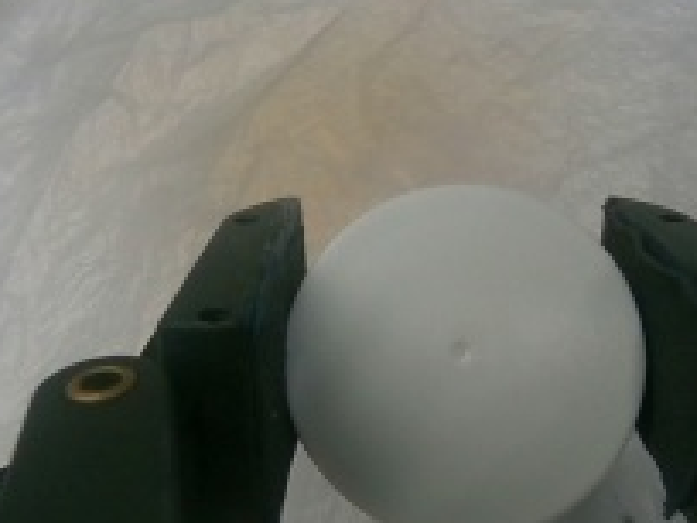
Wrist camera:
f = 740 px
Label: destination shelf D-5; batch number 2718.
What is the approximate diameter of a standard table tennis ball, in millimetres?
40 millimetres
Distance, pixel <452, 514> to the white ball @ <466, 360>?
about 1.6 centimeters
distance camera pixel <452, 514>
about 7.3 centimeters
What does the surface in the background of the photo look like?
A pale, crinkled sheet
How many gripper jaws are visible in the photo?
There are two gripper jaws visible.
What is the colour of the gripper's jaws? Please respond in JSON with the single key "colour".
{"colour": "black"}
At what distance from the camera does the white ball @ <466, 360> appear?
about 7.3 centimeters
Which sits in front relative to the camera, pixel <480, 312> or pixel <203, 172>?
pixel <480, 312>
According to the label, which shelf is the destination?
Shelf D-5
